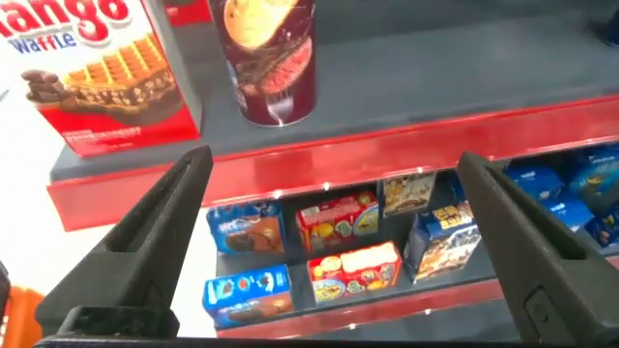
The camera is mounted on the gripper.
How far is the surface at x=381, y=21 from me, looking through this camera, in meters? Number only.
0.335

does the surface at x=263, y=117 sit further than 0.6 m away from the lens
no

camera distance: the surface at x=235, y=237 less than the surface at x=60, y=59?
no

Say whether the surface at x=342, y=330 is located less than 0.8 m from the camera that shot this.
yes

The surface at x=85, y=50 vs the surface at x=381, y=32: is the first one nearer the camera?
yes

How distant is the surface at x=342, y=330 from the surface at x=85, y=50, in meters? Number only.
0.517

